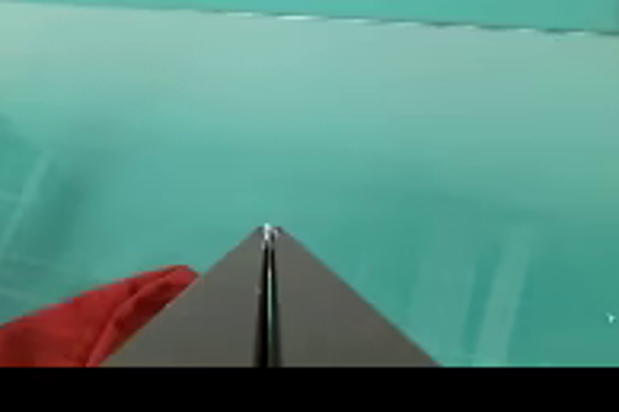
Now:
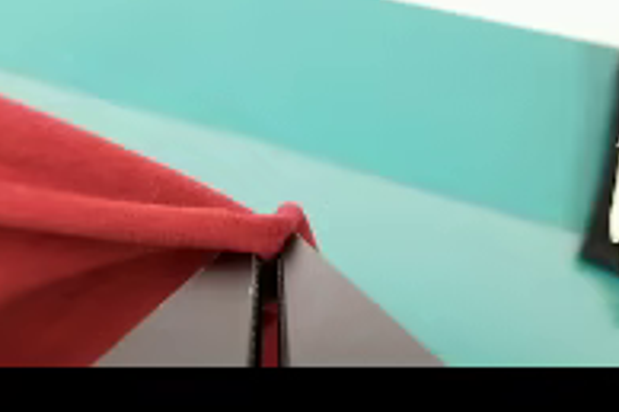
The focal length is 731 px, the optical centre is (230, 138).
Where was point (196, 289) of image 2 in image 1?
on the gripper
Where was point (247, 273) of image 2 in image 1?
on the gripper
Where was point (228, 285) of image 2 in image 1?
on the gripper
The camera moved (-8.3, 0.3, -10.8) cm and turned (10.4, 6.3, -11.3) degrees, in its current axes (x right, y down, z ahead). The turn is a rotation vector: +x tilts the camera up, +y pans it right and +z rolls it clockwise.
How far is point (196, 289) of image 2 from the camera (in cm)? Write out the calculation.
Match in image 1: it moves with the camera, so can't triangulate
Depth by eye ≈ 13.1 cm
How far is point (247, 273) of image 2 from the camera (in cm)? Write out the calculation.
Match in image 1: it moves with the camera, so can't triangulate
Depth by eye ≈ 13.9 cm
